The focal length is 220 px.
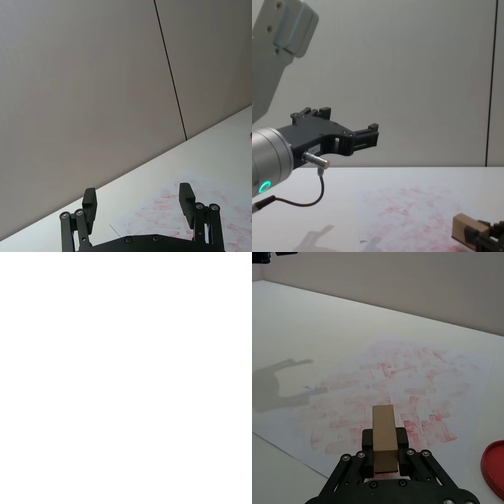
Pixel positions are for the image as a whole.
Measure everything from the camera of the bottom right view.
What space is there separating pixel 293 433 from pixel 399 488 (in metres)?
0.144

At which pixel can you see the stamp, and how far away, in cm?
(384, 435), 15.8 cm

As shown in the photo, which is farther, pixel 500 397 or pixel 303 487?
pixel 500 397

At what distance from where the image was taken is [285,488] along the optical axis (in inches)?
6.69

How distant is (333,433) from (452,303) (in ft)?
1.346

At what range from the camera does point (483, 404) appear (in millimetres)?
261

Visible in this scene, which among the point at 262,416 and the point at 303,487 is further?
the point at 262,416

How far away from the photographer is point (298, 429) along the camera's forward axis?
0.716ft

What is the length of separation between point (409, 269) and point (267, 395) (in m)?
0.423

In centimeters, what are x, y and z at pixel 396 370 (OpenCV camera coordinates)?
(2.8, -1.1, 31.7)

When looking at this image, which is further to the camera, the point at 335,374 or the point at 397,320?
the point at 397,320

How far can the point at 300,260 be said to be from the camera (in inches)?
26.44

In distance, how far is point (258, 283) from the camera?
0.766m

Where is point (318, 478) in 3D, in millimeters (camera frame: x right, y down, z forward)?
(-49, 83, 177)

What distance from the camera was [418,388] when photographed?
0.282 meters

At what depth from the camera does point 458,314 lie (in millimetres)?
488

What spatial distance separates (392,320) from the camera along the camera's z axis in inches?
19.39

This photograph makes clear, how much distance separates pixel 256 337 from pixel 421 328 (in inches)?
12.66

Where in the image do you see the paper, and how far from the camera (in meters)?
(412, 385), 0.288 meters
